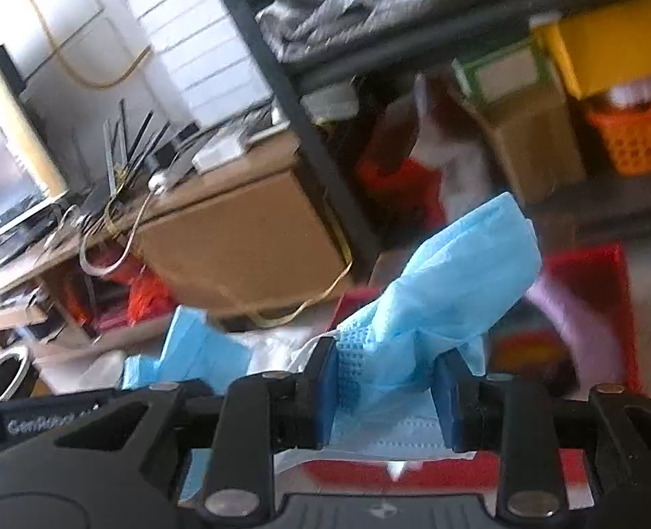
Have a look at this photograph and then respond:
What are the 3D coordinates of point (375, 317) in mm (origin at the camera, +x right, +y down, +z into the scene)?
(12, 13, 124)

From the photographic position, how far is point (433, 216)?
0.846 metres

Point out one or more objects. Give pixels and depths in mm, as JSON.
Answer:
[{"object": "bench", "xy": [232, 231], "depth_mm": 886}]

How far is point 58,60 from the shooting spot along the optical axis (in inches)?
46.39

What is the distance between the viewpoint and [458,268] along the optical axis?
0.119m

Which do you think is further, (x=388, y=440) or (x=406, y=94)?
(x=406, y=94)

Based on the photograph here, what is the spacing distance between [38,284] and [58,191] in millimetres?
251

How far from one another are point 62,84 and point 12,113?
0.170m

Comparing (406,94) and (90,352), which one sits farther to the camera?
(90,352)

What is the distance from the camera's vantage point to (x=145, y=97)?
3.977ft

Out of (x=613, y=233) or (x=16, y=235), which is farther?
(x=16, y=235)

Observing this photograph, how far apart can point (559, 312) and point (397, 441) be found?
0.236 m

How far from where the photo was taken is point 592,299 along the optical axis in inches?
16.15

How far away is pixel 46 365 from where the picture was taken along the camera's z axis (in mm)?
1302

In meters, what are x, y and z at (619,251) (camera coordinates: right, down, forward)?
(0.241, -0.008, 0.372)

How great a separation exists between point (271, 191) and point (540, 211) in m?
0.436

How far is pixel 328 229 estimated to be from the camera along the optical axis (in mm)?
834

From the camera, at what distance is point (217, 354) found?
0.825ft
